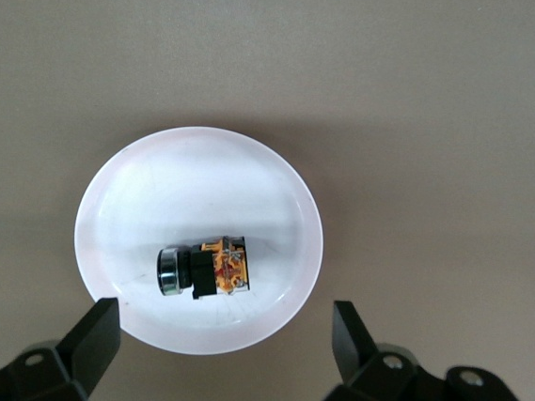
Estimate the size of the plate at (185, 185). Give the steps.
Real size ~ 18.3 cm
Edges: (74, 240), (322, 240)
Size in the image = 322 - 74 = 248 px
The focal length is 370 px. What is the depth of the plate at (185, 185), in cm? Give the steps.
Distance = focal length * real size / size in the image = 370 * 18.3 / 248 = 27.3 cm
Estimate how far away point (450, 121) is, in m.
0.27
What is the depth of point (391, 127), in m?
0.27
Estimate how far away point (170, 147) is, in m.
0.27
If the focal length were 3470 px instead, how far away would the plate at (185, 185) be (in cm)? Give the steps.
Distance = focal length * real size / size in the image = 3470 * 18.3 / 248 = 256.1 cm
